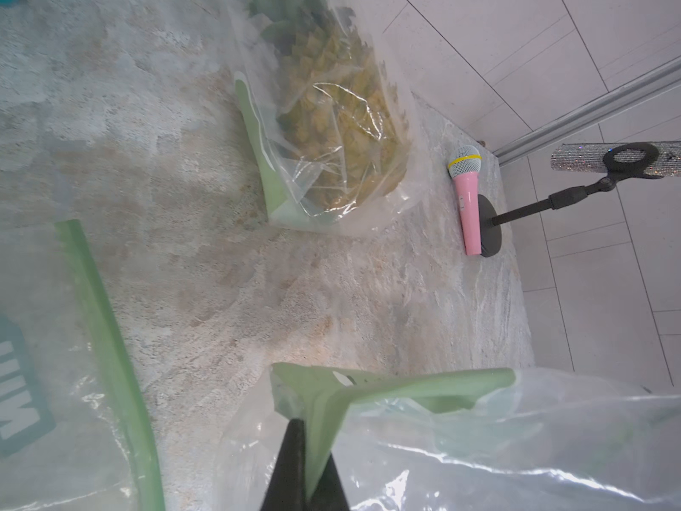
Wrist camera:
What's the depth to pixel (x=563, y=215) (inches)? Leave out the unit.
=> 26.8
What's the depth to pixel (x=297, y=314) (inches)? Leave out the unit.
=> 10.6
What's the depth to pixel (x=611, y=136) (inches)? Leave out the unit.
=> 25.1
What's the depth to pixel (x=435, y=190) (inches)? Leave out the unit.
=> 19.8
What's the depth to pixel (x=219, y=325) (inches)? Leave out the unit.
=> 8.6
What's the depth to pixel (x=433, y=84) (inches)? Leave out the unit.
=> 21.8
